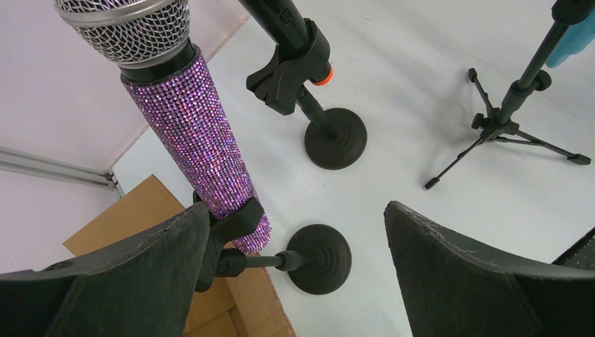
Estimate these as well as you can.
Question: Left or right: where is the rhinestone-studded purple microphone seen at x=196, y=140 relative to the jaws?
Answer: left

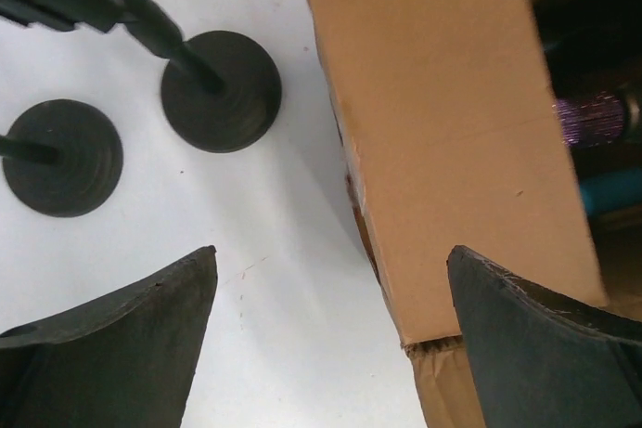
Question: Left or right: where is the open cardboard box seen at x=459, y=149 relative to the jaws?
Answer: right

